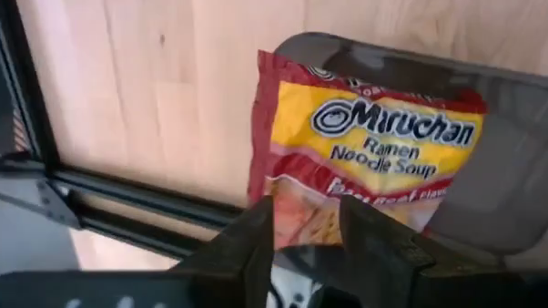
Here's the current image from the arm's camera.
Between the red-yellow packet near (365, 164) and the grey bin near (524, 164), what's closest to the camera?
the red-yellow packet
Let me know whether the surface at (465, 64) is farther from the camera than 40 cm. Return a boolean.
false
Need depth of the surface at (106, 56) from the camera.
28 cm
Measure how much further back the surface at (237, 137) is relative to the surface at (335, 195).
11 cm
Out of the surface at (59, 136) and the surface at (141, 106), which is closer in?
the surface at (141, 106)
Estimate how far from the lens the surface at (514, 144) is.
18 cm
